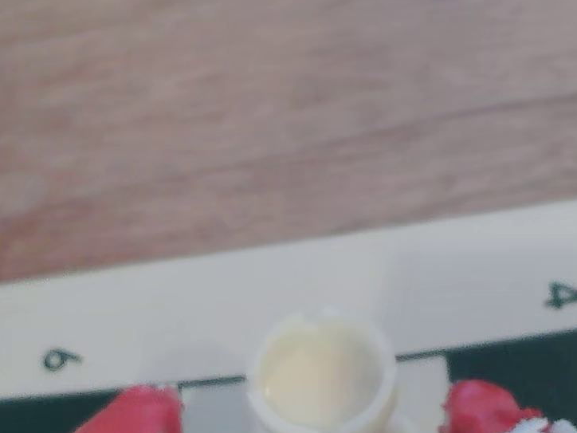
Query: Point x=5, y=47 closer than point x=397, y=102? Answer yes or no.
Result: No
Query: Point x=173, y=103 closer than point x=114, y=294? Answer yes or no.
Result: No
Query: Can you tell how far point x=328, y=181 is from the camera? No need to be exact.
Result: Around 16 cm
Query: does point x=180, y=181 sit further than 10 cm away from the lens
Answer yes or no.
Result: Yes
